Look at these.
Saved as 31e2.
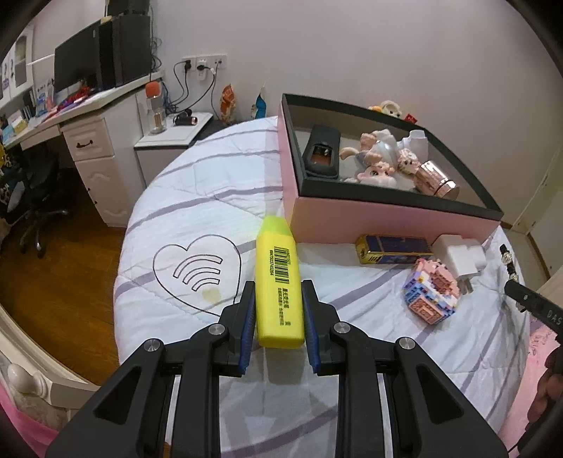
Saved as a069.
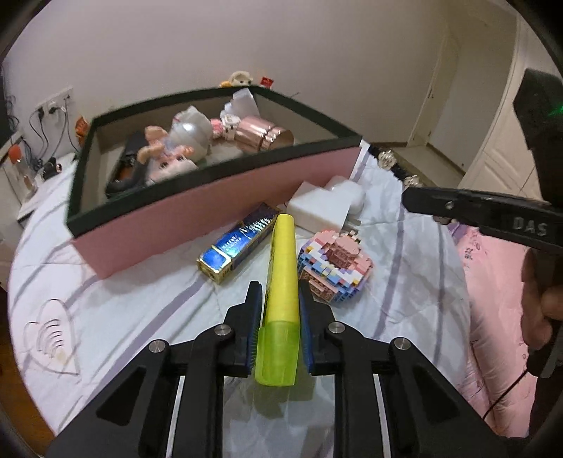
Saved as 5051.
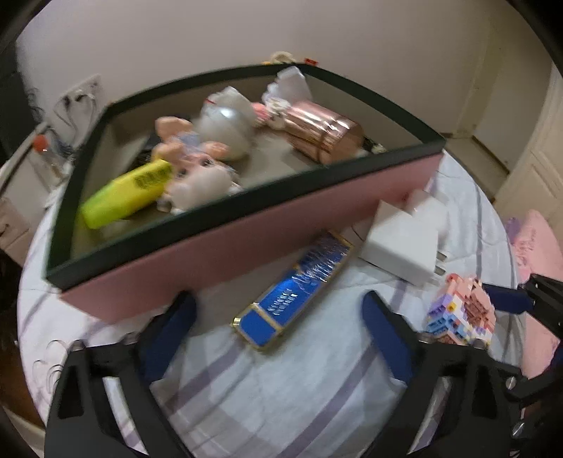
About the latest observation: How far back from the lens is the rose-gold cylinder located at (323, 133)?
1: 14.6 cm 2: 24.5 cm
1
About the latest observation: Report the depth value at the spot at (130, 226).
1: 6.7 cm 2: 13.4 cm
2
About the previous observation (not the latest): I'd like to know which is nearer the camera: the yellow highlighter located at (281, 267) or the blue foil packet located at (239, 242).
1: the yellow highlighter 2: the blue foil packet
1
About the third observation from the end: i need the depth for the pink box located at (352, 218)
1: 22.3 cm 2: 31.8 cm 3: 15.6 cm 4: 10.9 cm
3
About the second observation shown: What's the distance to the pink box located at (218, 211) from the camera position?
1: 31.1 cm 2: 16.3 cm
2
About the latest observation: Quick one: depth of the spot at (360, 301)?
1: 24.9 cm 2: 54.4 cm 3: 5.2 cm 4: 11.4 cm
4
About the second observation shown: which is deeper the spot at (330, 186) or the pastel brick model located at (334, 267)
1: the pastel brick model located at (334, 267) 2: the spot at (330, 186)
2
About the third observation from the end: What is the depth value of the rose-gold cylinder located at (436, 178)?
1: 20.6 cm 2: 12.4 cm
1
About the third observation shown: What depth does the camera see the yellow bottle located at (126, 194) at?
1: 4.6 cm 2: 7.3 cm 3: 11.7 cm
3
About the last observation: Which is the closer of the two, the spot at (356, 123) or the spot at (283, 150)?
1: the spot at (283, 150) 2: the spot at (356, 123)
2
